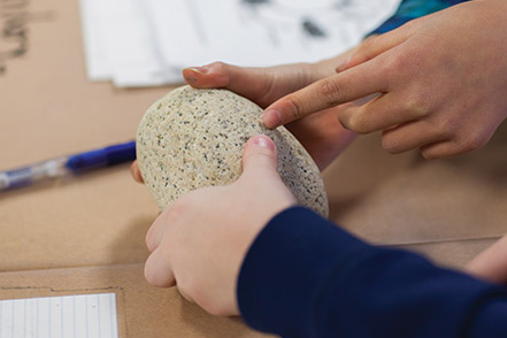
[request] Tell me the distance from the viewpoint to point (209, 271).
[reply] 52.8 cm
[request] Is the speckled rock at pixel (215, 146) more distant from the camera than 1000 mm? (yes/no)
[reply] no
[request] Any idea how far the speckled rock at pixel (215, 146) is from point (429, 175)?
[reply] 15.1 cm
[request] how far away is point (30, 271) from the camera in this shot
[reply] 59.0 cm
